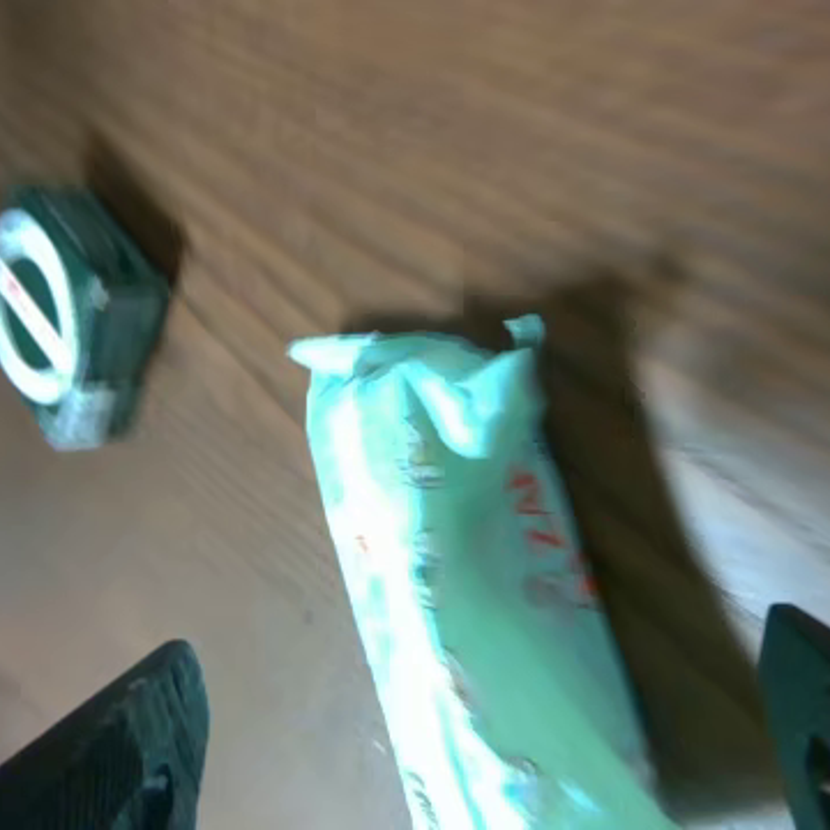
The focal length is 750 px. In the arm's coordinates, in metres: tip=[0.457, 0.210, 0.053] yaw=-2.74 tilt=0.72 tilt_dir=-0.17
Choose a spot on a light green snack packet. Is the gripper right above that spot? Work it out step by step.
Light green snack packet: at (487, 637)
Where the gripper would land: (644, 579)
Gap right in the picture ≈ -0.017 m
Gap up in the picture ≈ -0.007 m
Picture right, in the arm's axes = (cos(yaw), sin(yaw)) = (cos(-2.74), sin(-2.74)) = (-0.920, -0.391)
Picture up, in the arm's axes = (-sin(yaw), cos(yaw)) = (0.391, -0.920)
Move = gap right × picture right + gap up × picture up = -0.017 × (-0.920, -0.391) + (-0.007) × (0.391, -0.920) = (0.013, 0.013) m
Goal = tip + move = (0.457, 0.210) + (0.013, 0.013) = (0.470, 0.223) m
Length of the move = √(0.013² + 0.013²) = 0.018 m
Lined up (within 0.02 m)? 0.018 < 0.02, so yes
